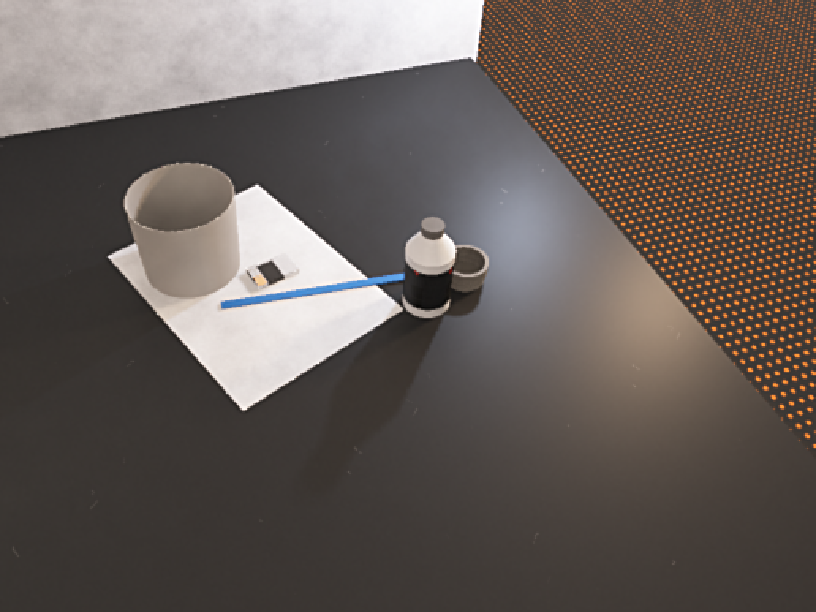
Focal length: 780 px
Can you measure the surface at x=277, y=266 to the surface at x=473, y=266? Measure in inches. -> 11 inches
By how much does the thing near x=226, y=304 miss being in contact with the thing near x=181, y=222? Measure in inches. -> 1 inch
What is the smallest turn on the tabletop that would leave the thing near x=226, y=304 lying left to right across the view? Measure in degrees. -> 15 degrees
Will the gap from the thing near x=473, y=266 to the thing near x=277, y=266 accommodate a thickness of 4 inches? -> Yep
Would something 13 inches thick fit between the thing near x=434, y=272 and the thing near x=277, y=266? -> Nope
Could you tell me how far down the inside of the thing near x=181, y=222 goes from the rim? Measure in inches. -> 5 inches
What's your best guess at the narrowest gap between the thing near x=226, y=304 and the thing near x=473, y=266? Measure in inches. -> 2 inches
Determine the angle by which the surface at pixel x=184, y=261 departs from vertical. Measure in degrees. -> 2 degrees
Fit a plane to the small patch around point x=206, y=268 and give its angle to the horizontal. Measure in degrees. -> 88 degrees
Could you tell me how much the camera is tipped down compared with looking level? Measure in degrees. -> 47 degrees
